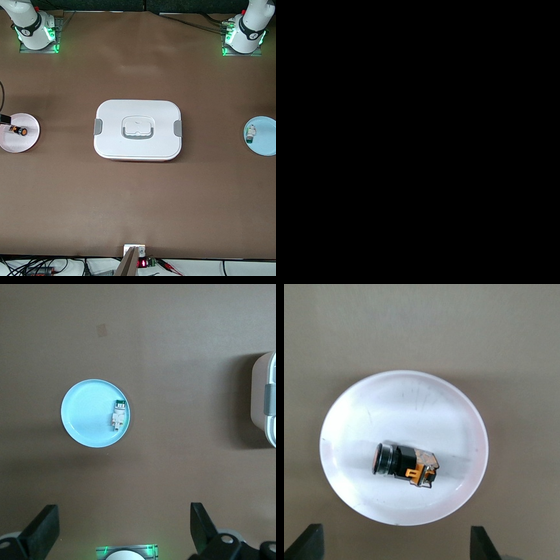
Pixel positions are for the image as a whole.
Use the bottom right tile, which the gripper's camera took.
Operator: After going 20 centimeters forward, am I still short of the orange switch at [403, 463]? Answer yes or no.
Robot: No.
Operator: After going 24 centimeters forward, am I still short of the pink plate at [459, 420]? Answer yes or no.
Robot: No.
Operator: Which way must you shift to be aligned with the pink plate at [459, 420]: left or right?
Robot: right
